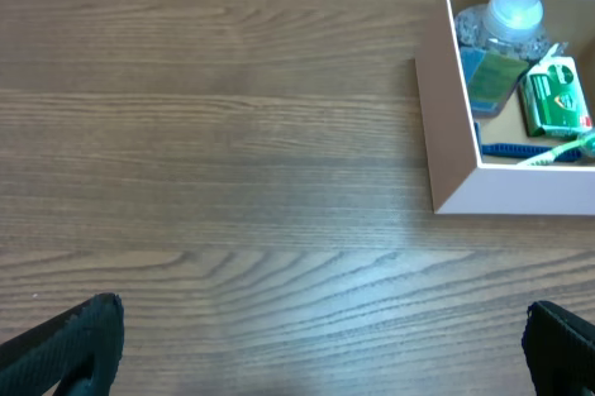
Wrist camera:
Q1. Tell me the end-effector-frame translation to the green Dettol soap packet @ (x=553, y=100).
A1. Right 225 mm, down 44 mm, forward 322 mm.

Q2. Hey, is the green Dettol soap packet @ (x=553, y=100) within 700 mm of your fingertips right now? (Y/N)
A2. Y.

